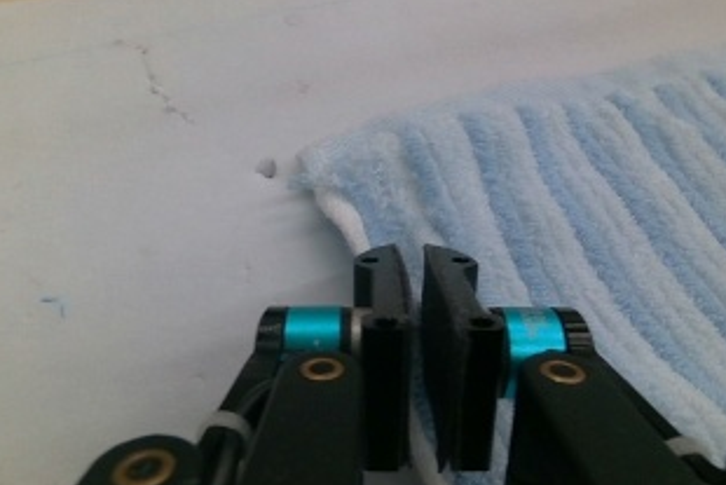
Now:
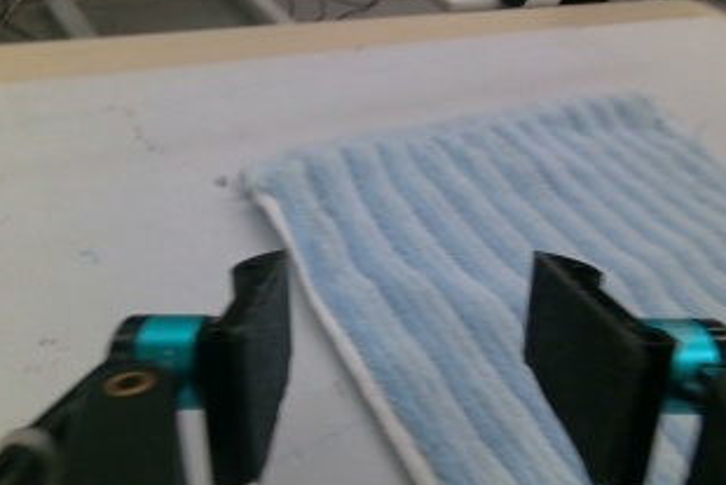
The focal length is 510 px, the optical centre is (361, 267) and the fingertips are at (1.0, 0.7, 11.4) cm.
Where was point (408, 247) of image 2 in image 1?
[559, 300]
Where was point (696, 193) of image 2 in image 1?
out of view
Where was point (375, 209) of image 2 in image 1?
[512, 226]
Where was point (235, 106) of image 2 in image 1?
[300, 39]
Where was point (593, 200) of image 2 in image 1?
out of view
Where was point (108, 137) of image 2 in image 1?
[111, 90]
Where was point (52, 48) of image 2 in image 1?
out of view
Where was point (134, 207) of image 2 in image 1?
[133, 214]
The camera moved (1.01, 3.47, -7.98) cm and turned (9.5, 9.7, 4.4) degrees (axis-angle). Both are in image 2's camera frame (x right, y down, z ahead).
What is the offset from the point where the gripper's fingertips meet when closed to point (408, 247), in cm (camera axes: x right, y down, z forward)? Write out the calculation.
Match in image 1: (559, 300)
Lens distortion: small
Corrected for the turn = (559, 300) rotated by (-9.5, -9.7, -4.4) degrees = (473, 371)
Parallax in y = 371 - 247 = 124 px
Pixels from centre = 371 - 267 = 104 px
Depth = (focal length · move down - pixels from centre · move ahead) / parallax = (510 · 3.47 - 104 · (-7.98)) / 124 = (1769.7 - (-829.92)) / 124 = 2599.62 / 124 = 21.0 cm
Right of the camera = (x - centre x) · depth / focal length = (408 - 361) · 21.0 / 510 = 1.9 cm
Down from the camera = (y - centre y) · depth / focal length = (247 - 267) · 21.0 / 510 = -0.8 cm
Offset = (right, down, depth) - fingertips = (1.9, -0.8, 21.0) - (1.0, 0.7, 11.4) = (0.9, -1.5, 9.6) cm
Would closing now pinch that exact spot? no
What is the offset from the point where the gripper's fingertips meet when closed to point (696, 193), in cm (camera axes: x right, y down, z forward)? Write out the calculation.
Match in image 1: out of view, so can't triangulate
Depth ≈ 26.7 cm
Right of the camera ≈ 17.8 cm
Down from the camera ≈ -3.9 cm
Offset = (right, down, depth) - fingertips = (17.8, -3.9, 26.7) - (1.0, 0.7, 11.4) = (16.8, -4.6, 15.3) cm
Would closing now pinch that exact spot? no
